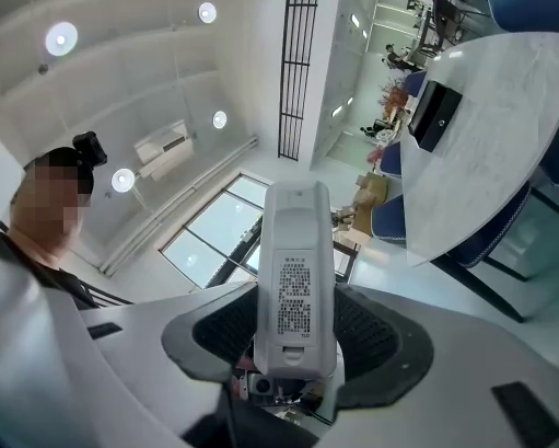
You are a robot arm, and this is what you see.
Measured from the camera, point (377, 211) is 28.3 inches away.
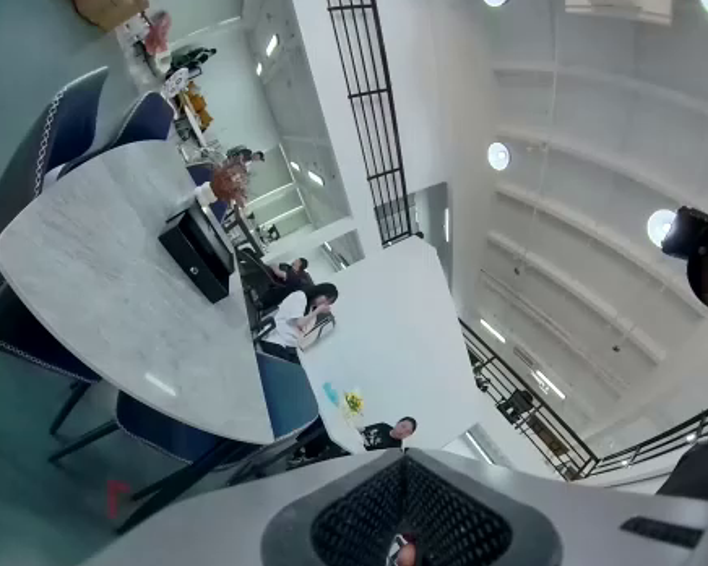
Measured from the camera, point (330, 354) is 142.3 inches away.
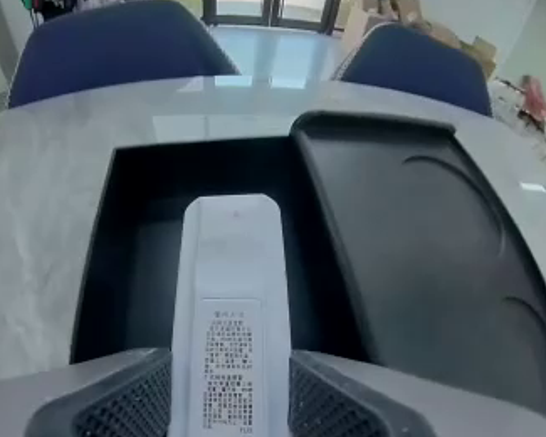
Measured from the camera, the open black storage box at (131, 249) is 6.3 inches away.
